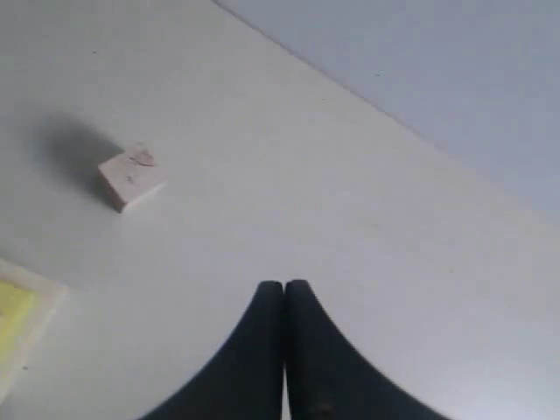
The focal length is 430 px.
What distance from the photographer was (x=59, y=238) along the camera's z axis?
353 millimetres

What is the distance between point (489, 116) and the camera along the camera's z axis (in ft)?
1.600

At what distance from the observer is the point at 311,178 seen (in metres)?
0.469

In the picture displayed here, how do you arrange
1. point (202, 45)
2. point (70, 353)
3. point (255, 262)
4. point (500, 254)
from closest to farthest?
point (70, 353) → point (255, 262) → point (202, 45) → point (500, 254)

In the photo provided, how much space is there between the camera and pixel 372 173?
0.506 metres

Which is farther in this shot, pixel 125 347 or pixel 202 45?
pixel 202 45

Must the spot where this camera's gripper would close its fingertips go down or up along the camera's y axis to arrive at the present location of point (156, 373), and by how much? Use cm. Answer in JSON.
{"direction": "down", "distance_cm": 11.4}

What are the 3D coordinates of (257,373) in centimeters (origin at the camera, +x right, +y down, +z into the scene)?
(-0.4, 3.1, 7.4)

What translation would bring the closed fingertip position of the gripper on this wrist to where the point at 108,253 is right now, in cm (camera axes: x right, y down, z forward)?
(-14.4, 1.6, 24.5)

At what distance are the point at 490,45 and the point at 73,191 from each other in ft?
1.302

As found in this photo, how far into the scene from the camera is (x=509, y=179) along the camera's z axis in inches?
22.63

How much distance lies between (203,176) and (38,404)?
0.734 ft

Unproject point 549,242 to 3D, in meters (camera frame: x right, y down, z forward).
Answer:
(0.377, 0.068, 0.606)

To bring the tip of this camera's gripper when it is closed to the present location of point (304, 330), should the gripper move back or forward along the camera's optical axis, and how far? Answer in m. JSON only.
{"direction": "back", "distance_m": 0.031}

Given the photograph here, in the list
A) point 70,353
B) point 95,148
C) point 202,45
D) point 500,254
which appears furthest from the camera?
point 500,254

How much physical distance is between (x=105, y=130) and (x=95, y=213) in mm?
76

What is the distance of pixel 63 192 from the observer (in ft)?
1.189

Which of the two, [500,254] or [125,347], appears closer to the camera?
[125,347]

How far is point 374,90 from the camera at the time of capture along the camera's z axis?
51.3cm

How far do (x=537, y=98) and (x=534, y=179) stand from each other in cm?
15.5

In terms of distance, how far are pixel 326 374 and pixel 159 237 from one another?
1.092 feet

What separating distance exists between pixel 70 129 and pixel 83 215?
7.7 centimetres

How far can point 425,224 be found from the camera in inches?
20.47

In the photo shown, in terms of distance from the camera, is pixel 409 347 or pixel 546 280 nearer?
pixel 409 347

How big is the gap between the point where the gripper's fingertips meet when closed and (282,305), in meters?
0.021

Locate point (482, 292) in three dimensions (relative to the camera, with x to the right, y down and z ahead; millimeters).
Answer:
(248, 120, 528)

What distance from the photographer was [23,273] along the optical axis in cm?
27.4
